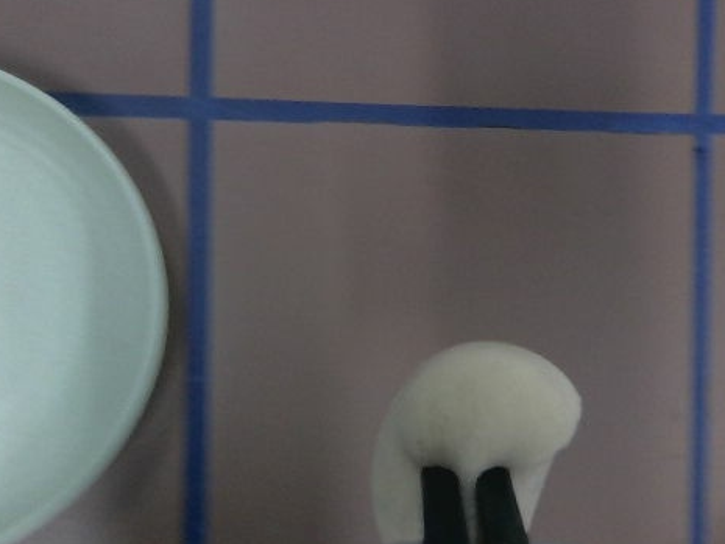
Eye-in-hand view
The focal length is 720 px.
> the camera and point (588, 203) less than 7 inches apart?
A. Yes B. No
B
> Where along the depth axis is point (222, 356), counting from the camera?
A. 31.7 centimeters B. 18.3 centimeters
A
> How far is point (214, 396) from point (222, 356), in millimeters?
18 millimeters
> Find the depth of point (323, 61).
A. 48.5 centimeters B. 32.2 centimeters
B
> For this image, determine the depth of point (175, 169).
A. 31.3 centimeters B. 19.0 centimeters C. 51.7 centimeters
A
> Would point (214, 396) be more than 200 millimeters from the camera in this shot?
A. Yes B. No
A
